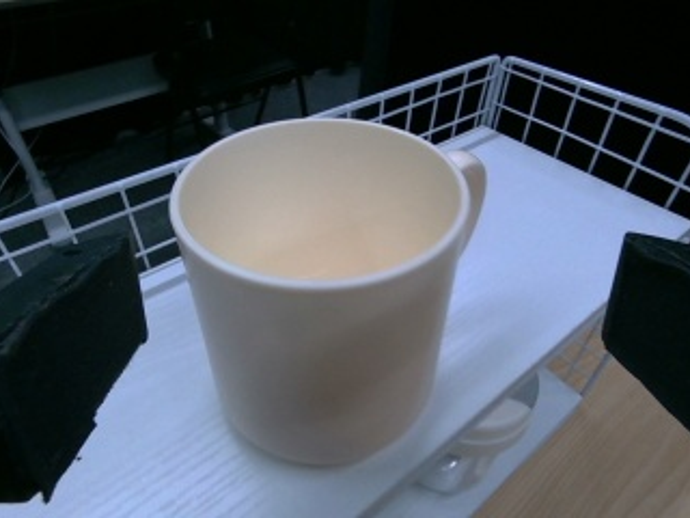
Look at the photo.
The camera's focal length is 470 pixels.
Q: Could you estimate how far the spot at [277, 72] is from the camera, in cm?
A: 154.6 centimetres.
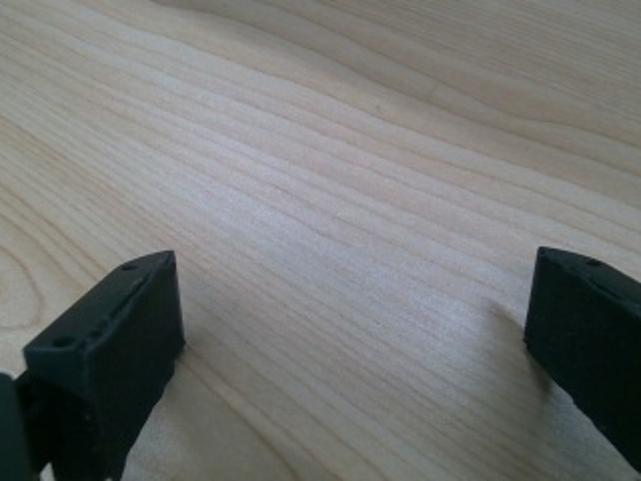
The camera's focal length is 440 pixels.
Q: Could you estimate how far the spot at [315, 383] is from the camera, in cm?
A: 9.8 centimetres.
